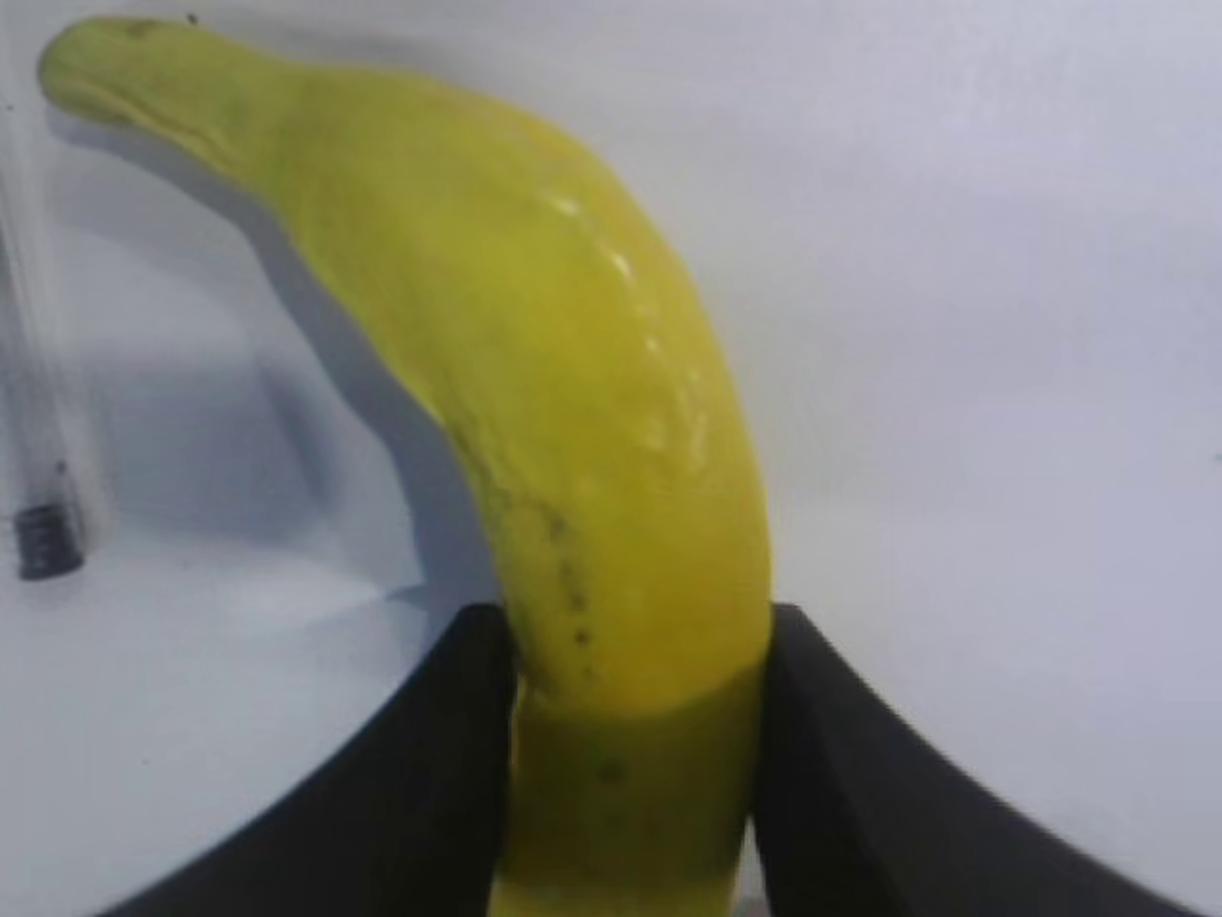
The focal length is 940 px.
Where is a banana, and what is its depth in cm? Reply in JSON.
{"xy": [575, 383], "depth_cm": 9.2}
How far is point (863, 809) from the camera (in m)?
0.074
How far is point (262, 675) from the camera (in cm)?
13.8
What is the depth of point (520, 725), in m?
0.101
